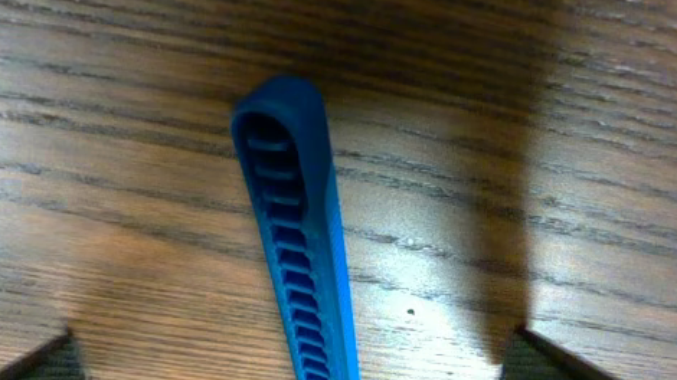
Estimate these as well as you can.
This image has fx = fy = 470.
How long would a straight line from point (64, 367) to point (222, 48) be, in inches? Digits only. 2.6
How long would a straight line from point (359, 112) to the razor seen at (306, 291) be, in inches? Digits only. 1.1
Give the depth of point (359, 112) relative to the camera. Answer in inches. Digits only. 2.7
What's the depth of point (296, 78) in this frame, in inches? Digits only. 2.5
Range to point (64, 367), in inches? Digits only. 3.2
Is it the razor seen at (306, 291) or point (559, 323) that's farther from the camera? point (559, 323)
